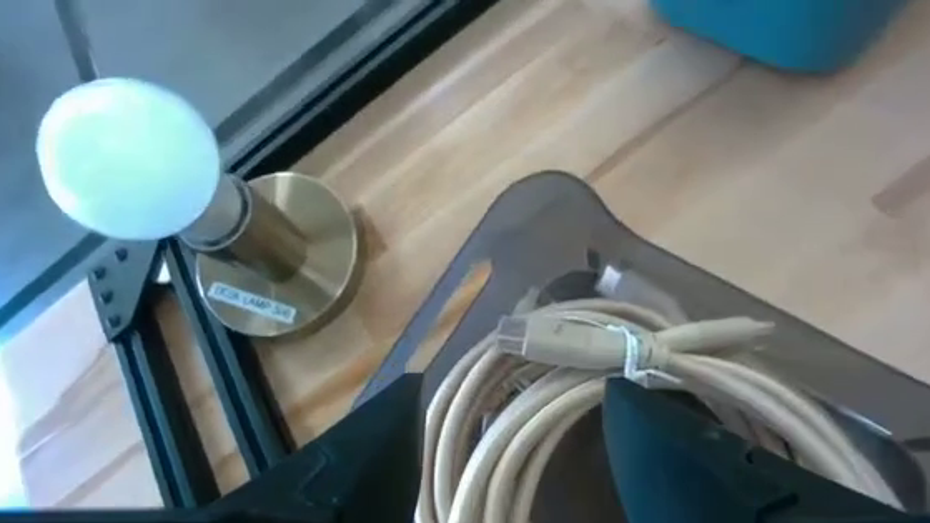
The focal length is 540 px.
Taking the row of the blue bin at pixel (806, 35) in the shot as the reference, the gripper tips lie below it.
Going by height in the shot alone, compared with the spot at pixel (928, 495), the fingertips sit higher.
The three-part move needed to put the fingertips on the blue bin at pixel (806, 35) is 5 inches right, 3 inches up and 6 inches forward.
